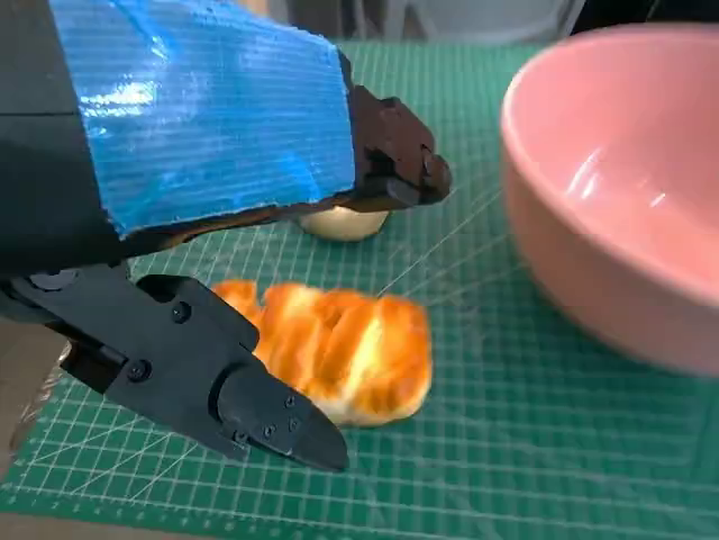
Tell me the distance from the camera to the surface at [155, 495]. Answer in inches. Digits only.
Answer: 7.2
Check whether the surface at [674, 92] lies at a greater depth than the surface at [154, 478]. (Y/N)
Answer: Y
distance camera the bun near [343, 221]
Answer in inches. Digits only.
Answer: 10.0
